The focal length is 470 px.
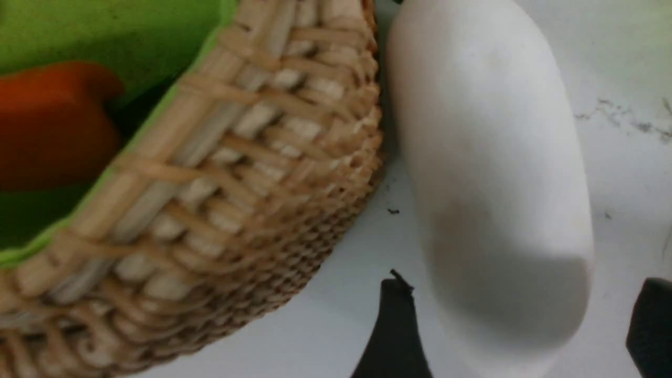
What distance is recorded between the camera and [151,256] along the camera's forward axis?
2.69 inches

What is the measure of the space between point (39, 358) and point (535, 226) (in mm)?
109

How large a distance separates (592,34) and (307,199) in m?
0.149

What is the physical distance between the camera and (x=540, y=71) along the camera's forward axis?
0.128 meters

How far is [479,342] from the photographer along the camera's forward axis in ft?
0.436

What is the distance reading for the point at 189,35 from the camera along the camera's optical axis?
193mm

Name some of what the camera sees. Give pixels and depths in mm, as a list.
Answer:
- basket [236, 184]: 72 mm
- white radish [488, 184]: 124 mm

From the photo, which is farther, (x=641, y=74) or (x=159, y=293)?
(x=641, y=74)

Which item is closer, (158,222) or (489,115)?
(158,222)

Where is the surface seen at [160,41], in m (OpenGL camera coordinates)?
(-0.073, 0.063, -0.194)

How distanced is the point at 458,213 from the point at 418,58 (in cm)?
4.5

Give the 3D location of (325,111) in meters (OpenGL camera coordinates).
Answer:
(-0.002, 0.014, -0.078)

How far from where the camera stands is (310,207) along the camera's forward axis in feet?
0.336

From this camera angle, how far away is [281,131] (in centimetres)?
7.3

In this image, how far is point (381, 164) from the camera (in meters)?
0.156

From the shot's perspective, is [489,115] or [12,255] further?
[489,115]

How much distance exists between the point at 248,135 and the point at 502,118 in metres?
0.079

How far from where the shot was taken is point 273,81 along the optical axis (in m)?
0.070
